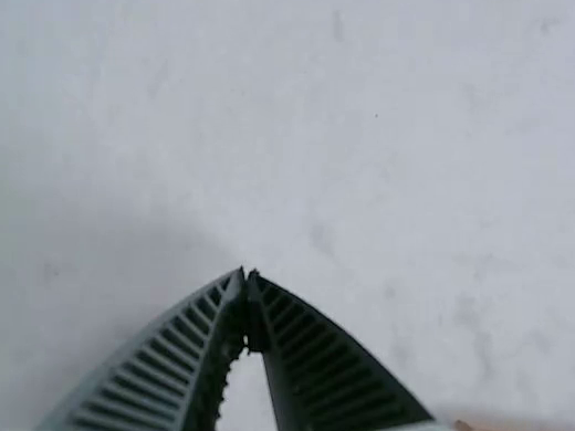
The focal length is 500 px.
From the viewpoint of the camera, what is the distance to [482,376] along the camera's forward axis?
15.5cm

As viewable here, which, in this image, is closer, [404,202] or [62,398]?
[62,398]

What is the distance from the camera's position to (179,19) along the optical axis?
0.490 ft

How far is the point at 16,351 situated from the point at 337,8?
0.138 m

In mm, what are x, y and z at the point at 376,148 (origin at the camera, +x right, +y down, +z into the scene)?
(28, -21, 157)

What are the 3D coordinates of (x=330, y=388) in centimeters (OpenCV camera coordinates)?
(0.7, 3.1, 9.0)

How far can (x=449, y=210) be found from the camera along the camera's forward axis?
0.159m

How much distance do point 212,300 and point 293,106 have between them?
0.224ft

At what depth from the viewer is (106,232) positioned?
138 millimetres

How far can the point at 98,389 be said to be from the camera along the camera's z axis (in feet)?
0.280

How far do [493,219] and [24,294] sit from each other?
0.140 m

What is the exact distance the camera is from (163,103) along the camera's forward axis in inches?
5.73

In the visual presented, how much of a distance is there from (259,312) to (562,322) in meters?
0.107

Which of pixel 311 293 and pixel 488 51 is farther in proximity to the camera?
pixel 488 51

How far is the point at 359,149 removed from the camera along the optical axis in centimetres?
15.6

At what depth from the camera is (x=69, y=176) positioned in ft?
0.453

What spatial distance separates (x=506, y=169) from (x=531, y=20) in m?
0.055

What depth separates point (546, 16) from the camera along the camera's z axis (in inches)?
6.87

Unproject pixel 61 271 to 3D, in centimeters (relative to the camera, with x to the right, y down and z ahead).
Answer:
(-6.1, 1.5, 13.5)

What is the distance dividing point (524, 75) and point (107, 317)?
0.153 metres

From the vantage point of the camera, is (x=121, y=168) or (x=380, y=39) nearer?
(x=121, y=168)
